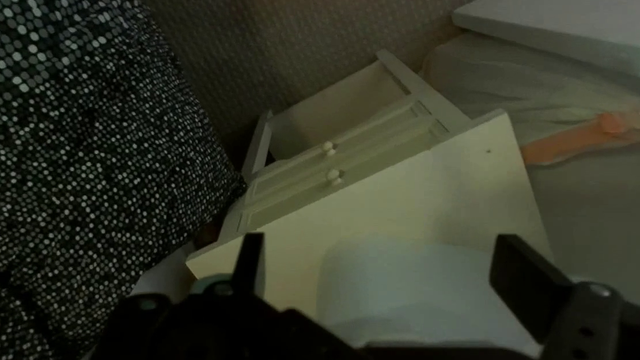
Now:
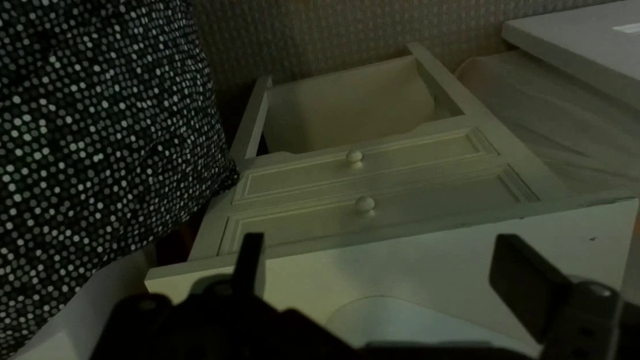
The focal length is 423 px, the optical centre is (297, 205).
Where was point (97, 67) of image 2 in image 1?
[125, 123]
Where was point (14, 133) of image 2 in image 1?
[83, 175]
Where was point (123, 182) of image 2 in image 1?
[157, 195]
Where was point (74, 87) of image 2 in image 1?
[113, 139]
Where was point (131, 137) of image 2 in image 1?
[156, 164]
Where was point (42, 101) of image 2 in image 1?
[96, 151]
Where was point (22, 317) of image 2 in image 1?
[109, 297]
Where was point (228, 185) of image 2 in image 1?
[240, 193]
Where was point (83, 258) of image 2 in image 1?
[140, 251]
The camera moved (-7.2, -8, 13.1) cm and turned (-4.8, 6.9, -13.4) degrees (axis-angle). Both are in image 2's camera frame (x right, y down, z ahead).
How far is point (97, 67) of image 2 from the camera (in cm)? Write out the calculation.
In image 1: (125, 123)
Lens distortion: small
Without the rotation = (125, 123) rotated by (4.8, -6.9, 13.4) degrees = (88, 33)
Disparity in y = 33 − 67 = -34 px
Pixels from centre = 33 − 205 = -172 px
Depth = (focal length × move down − pixels from centre × move ahead) / disparity = (423 × (-8) − (-172) × 13.1) / (-34) = (-3384 − (-2253.2)) / (-34) = -1130.8 / (-34) = 33.3 cm
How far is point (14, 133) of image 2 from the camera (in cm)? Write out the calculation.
In image 1: (83, 175)
Lens distortion: small
Without the rotation = (83, 175) rotated by (4.8, -6.9, 13.4) degrees = (30, 76)
Disparity in y = 76 − 133 = -57 px
Pixels from centre = 76 − 205 = -129 px
Depth = (focal length × move down − pixels from centre × move ahead) / disparity = (423 × (-8) − (-129) × 13.1) / (-57) = (-3384 − (-1689.9)) / (-57) = -1694.1 / (-57) = 29.7 cm
